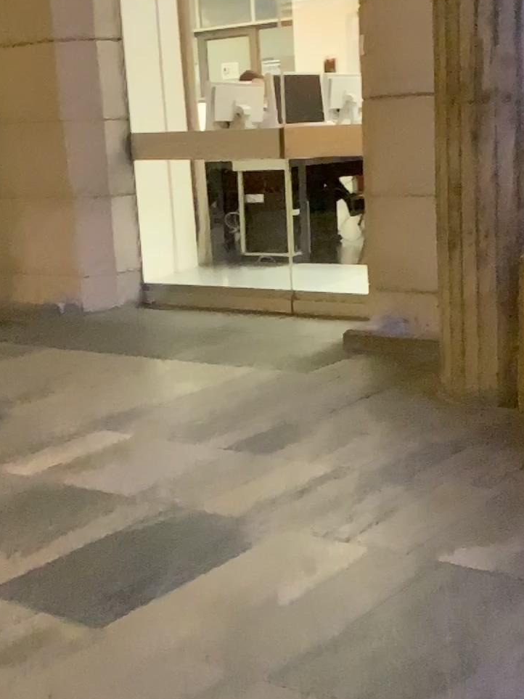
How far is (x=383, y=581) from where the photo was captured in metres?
2.31

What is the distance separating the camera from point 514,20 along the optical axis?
10.9 ft

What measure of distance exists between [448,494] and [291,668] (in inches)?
37.7

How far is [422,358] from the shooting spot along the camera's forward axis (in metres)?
4.36

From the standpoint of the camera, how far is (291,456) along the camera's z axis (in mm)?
3194

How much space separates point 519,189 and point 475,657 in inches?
70.7

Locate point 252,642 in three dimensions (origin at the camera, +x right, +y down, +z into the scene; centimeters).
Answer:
(-2, 53, 207)

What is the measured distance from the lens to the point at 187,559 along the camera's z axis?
98.0 inches

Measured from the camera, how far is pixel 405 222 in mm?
4649

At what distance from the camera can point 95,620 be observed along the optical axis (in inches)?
87.0

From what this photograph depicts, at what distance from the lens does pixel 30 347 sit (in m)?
4.92

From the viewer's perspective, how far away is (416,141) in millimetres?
4520

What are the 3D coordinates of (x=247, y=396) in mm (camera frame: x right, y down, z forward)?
(-49, 159, 3893)

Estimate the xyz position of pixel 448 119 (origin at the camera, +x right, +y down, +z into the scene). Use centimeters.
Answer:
(57, -70, 354)
